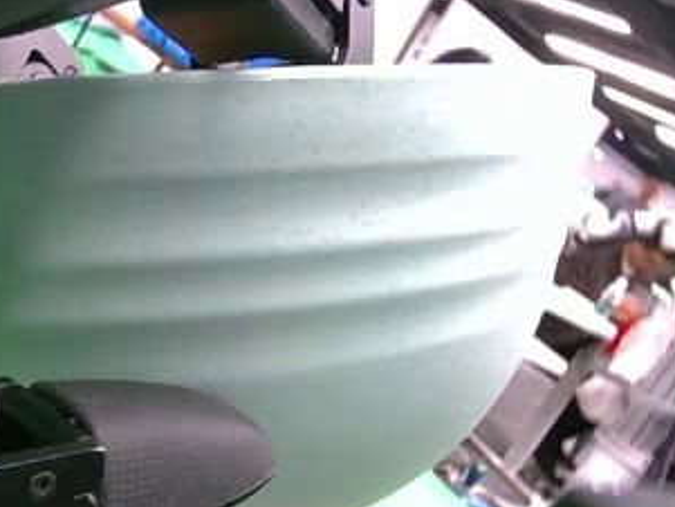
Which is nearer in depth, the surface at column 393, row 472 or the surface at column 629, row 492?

The surface at column 393, row 472

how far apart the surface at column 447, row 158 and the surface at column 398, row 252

0.5 inches

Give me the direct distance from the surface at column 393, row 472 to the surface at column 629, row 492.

3.5 inches

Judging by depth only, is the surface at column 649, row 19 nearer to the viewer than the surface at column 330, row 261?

No

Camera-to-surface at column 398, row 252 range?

4.5 inches

